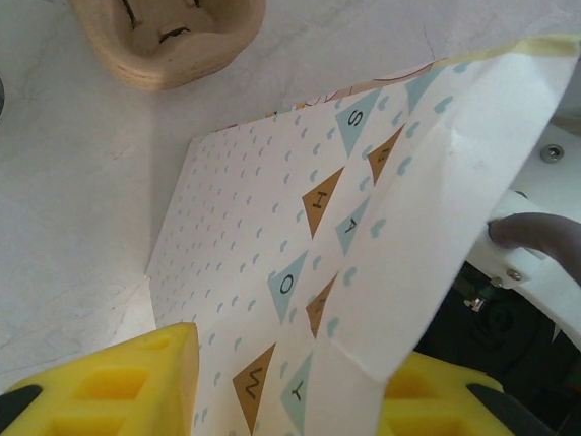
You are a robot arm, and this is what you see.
How far must I push the gripper forward so the fingertips line up with the brown pulp cup tray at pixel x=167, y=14? Tell me briefly. -> I'd say 215 mm.
What's the left-right and up-down distance between where the gripper is pointing and the brown pulp cup tray? Reply in plain English. -> 54 mm to the left and 63 mm up to line up with the brown pulp cup tray.
